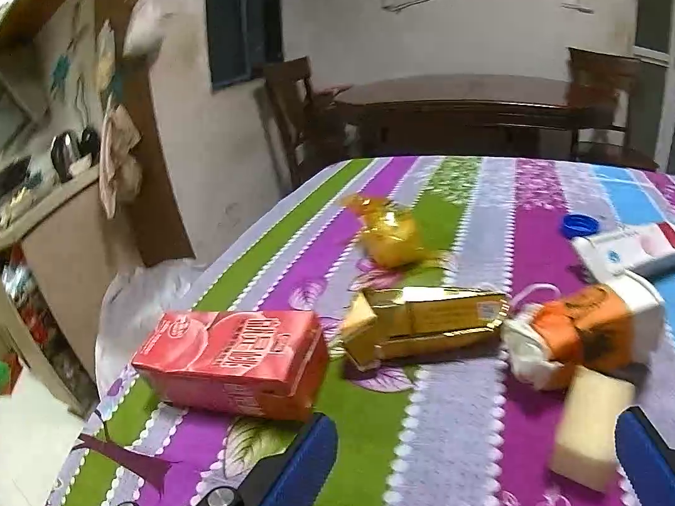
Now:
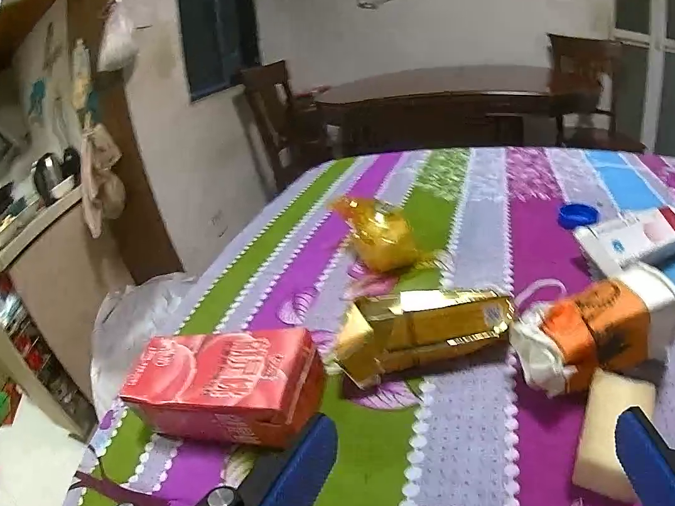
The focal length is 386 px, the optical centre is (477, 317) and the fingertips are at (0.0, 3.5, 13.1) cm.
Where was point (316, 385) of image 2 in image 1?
[319, 365]
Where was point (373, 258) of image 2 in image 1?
[381, 253]
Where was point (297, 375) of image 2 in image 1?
[303, 353]
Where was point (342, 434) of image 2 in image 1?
[342, 430]
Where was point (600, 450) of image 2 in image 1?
[578, 441]
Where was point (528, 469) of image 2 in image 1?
[510, 454]
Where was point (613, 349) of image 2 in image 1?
[598, 349]
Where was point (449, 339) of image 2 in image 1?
[446, 331]
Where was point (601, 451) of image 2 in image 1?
[579, 442]
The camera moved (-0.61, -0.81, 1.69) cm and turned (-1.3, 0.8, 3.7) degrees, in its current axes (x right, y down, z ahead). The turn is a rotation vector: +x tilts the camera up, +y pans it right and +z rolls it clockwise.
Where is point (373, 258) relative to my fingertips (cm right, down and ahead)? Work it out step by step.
Match in image 1: (381, 253)
Lens distortion: small
With the camera's turn undone = (381, 253) rotated by (1.3, -0.8, -3.7) degrees = (371, 250)
Parallax in y = 250 - 258 = -8 px, too small to triangulate
Depth by eye ≈ 29.2 cm
Right of the camera ≈ -8.2 cm
Down from the camera ≈ -4.6 cm
Offset = (right, down, depth) - fingertips = (-8.2, -4.6, 29.2) - (0.0, 3.5, 13.1) = (-8.2, -8.1, 16.1) cm
Would the fingertips close on that exact spot? no
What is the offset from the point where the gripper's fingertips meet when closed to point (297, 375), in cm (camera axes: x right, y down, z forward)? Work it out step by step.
Match in image 1: (303, 353)
Lens distortion: too large to triangulate
Depth by eye ≈ 18.3 cm
Right of the camera ≈ -9.4 cm
Down from the camera ≈ 3.0 cm
Offset = (right, down, depth) - fingertips = (-9.4, 3.0, 18.3) - (0.0, 3.5, 13.1) = (-9.4, -0.5, 5.2) cm
Would the fingertips close on that exact spot? no
